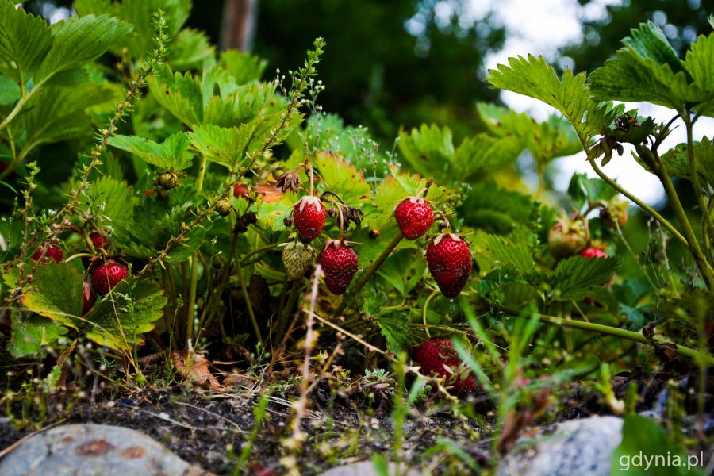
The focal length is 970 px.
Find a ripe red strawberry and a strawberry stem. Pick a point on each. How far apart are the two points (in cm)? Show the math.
Ripe red strawberry: pixel (441, 358), depth ≈ 46.9 cm
Strawberry stem: pixel (372, 269), depth ≈ 45.5 cm
Difference across the image ≈ 5.5 cm
Depth difference = 46.9 - 45.5 = 1.4 cm
Distance = sqrt(difference across the image^2 + depth difference^2) = sqrt(5.5^2 + 1.4^2) = 5.7 cm
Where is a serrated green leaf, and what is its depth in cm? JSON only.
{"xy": [554, 93], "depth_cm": 44.2}
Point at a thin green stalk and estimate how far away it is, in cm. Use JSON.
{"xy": [193, 266], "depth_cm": 46.1}
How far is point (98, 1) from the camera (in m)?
0.561
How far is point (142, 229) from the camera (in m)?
0.444
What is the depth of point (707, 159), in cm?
43.7
